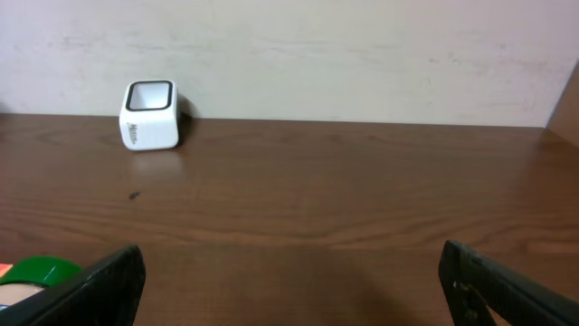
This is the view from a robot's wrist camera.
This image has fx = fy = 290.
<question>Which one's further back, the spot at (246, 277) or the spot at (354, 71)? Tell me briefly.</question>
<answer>Farther: the spot at (354, 71)</answer>
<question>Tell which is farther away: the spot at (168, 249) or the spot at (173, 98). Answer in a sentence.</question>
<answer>The spot at (173, 98), it's more distant.</answer>
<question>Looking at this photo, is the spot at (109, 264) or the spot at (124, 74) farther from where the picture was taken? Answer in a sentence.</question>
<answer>That would be the spot at (124, 74).</answer>
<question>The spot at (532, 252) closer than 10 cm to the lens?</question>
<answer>No.</answer>
